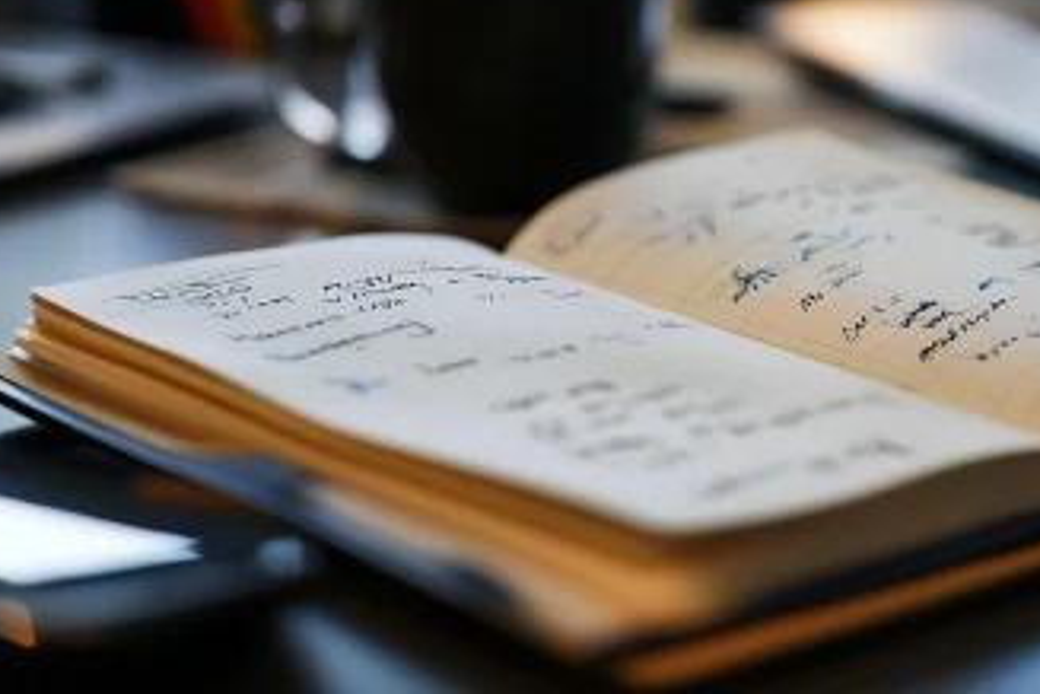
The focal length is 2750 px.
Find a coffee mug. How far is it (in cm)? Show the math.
Location: (478, 46)
Endpoints: (281, 55), (663, 33)
Size in pixels = sqrt((663 - 281)^2 + (55 - 33)^2) = 383 px
Physical size: about 11.2 cm
Distance = focal length * physical size / size in pixels = 2750 * 11.2 / 383 = 80.4 cm
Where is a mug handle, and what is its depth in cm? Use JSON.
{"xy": [325, 55], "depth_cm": 90.0}
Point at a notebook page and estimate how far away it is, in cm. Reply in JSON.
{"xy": [535, 380], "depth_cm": 59.3}
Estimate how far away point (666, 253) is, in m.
0.691
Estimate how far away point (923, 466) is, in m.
0.561
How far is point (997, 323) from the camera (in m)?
0.634
